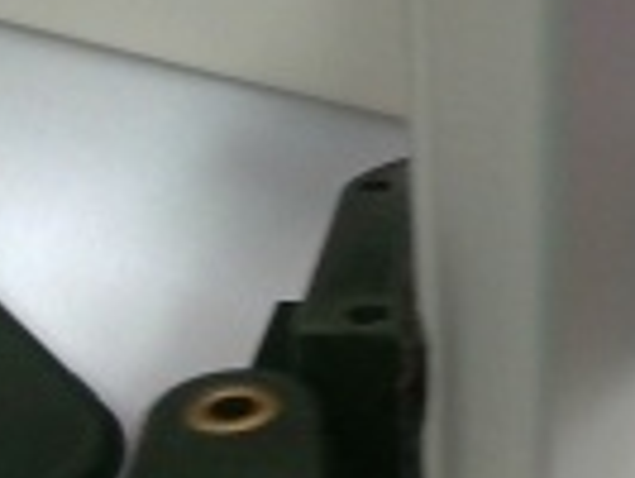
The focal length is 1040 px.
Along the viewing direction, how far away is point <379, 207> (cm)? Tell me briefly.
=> From the viewpoint of this photo, point <379, 207> is 9.8 centimeters away.
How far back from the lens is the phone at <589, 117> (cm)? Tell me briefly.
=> The range from the camera to the phone at <589, 117> is 7.4 centimeters.
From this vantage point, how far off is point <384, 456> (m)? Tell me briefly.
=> The range from the camera to point <384, 456> is 0.080 meters.
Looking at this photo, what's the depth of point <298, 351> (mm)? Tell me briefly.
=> The distance from the camera to point <298, 351> is 79 millimeters.
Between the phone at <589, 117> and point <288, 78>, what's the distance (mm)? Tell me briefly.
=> The distance from the phone at <589, 117> to point <288, 78> is 233 millimeters.
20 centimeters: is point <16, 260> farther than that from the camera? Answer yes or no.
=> yes
